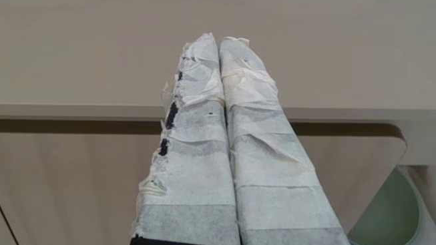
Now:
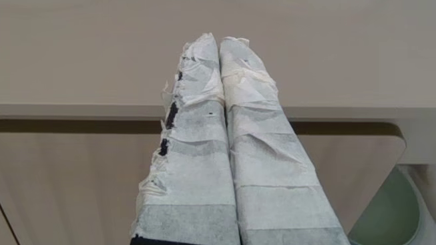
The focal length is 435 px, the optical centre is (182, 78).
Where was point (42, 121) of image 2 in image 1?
[41, 122]
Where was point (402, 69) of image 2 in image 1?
[403, 70]
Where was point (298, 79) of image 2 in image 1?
[299, 79]
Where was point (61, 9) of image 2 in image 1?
[60, 8]
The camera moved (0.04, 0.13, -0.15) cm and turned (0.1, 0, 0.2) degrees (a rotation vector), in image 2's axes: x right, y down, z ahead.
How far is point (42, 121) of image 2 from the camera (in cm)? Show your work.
In image 1: (41, 122)
Lens distortion: small
With the camera's turn undone = (41, 122) rotated by (-0.1, 0, -0.2) degrees = (41, 123)
Shift in y = 123 − 121 = 2 px, too small to triangulate
Depth by eye ≈ 37.7 cm
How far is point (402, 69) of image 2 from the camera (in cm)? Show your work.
In image 1: (403, 70)
Lens distortion: small
With the camera's turn undone = (403, 70) rotated by (-0.1, 0, -0.2) degrees = (403, 70)
Shift in x = 403 − 402 = 1 px, too small to triangulate
Depth by eye ≈ 41.0 cm
